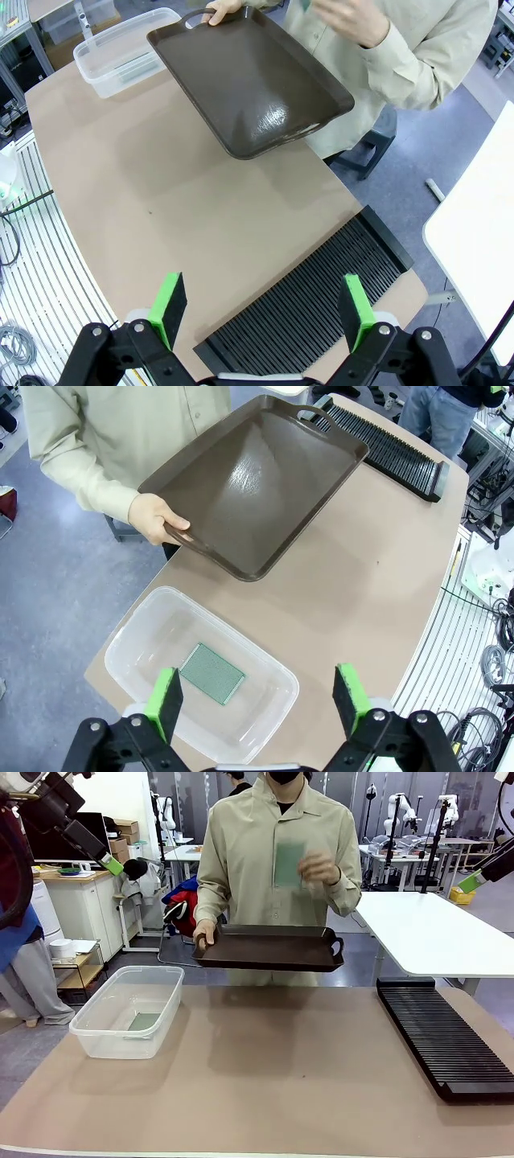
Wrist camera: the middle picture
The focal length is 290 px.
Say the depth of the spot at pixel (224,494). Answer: About 52.3 cm.
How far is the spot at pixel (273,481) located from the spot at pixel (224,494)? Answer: Estimated: 9.7 cm.
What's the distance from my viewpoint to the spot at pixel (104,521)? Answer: The depth is 164.2 cm.
